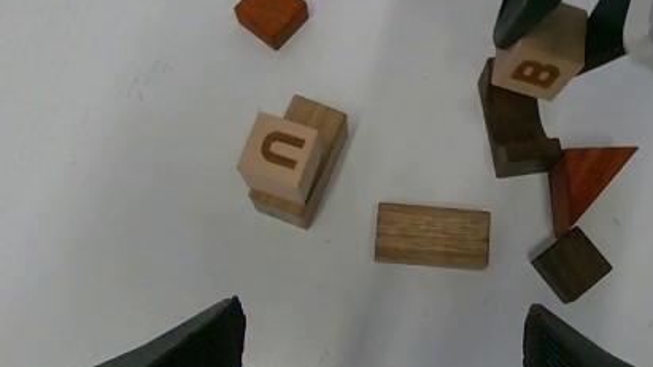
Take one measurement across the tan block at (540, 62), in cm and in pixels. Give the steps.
Real size ≈ 3.9 cm
Endpoints: (506, 88), (586, 30)
Size in the image = √((586 - 506)² + (88 - 30)²) = 99 px
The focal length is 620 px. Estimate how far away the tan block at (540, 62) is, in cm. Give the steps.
Depth = focal length × real size / size in the image = 620 × 3.9 / 99 = 24.4 cm
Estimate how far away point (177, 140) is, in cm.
34.0
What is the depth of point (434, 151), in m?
0.35
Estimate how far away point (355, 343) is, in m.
0.32
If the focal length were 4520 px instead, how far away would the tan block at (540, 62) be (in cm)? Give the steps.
Depth = focal length × real size / size in the image = 4520 × 3.9 / 99 = 178.1 cm
